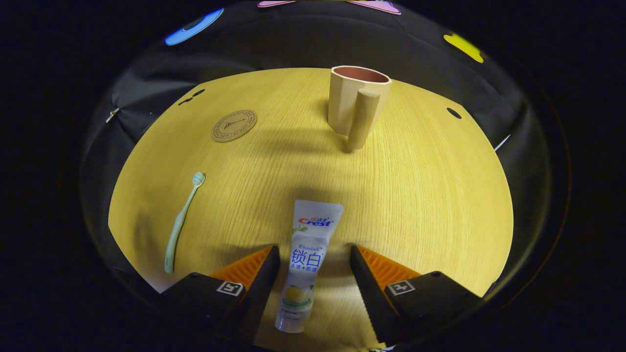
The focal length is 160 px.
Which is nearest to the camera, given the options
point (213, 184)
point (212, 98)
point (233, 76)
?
point (213, 184)

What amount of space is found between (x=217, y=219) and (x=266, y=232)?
0.221 feet

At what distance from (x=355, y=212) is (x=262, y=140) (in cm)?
17.4

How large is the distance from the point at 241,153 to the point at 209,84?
55.3cm

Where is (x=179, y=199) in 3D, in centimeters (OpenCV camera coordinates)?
(-20.2, 3.2, 17.2)

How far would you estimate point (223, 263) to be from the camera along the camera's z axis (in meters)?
0.133

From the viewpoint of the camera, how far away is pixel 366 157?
0.201 m

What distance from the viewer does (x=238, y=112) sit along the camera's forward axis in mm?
269

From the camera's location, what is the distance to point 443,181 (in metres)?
0.179

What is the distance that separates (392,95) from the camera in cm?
30.1

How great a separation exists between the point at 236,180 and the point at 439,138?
0.363m

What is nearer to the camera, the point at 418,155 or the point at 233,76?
the point at 418,155

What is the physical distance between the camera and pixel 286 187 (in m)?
0.181

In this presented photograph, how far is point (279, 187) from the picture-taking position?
18.1cm

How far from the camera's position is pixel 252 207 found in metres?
0.169

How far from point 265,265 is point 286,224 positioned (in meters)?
0.061

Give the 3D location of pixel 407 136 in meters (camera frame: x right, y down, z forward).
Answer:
(0.159, -0.084, 0.224)

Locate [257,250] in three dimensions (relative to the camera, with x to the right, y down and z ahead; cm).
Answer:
(-5.9, 8.3, 14.4)

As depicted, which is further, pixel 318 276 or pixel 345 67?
pixel 345 67

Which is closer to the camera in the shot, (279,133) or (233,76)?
(279,133)

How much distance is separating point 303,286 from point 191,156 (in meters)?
0.278

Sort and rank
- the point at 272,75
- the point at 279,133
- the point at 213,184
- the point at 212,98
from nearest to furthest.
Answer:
the point at 213,184, the point at 279,133, the point at 212,98, the point at 272,75

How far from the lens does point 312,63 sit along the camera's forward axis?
0.383 m
